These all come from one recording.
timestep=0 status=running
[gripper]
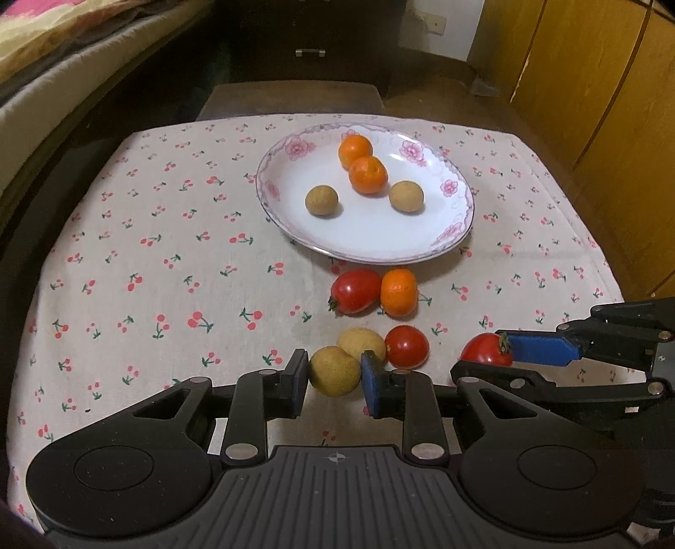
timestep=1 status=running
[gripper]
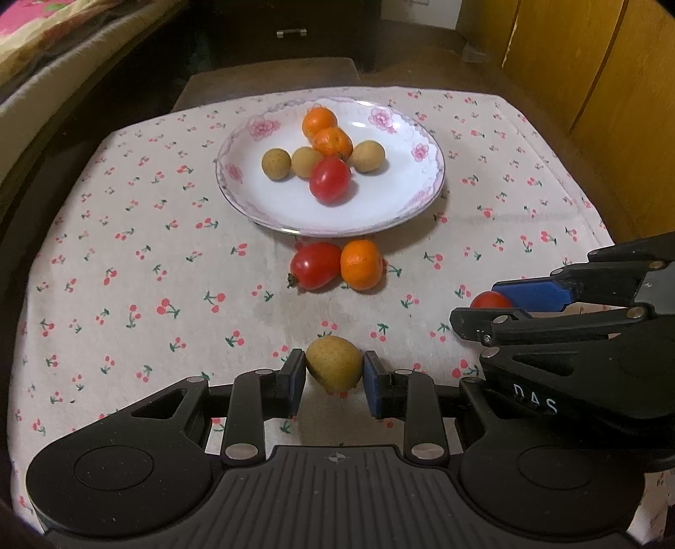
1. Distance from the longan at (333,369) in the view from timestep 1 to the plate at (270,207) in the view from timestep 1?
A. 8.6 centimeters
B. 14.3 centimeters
B
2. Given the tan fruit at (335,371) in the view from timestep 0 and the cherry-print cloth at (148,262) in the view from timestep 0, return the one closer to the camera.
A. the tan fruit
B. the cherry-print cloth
A
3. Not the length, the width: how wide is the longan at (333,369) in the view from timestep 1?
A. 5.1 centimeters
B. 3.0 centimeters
B
